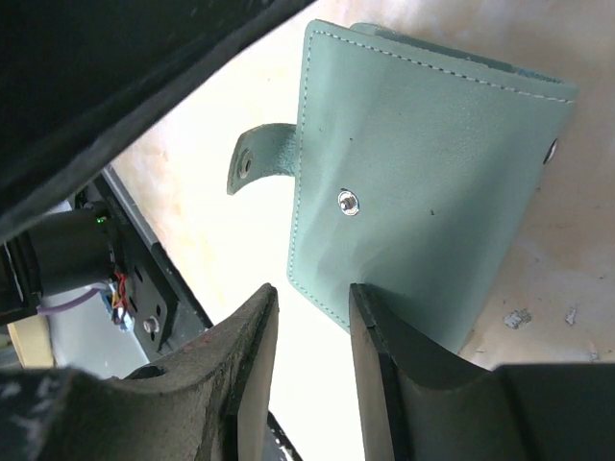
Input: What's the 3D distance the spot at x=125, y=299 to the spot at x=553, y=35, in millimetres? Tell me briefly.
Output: ~355 mm
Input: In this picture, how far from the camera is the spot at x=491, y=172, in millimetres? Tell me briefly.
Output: Roughly 102 mm.
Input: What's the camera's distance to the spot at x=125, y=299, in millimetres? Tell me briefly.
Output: Its depth is about 359 mm.
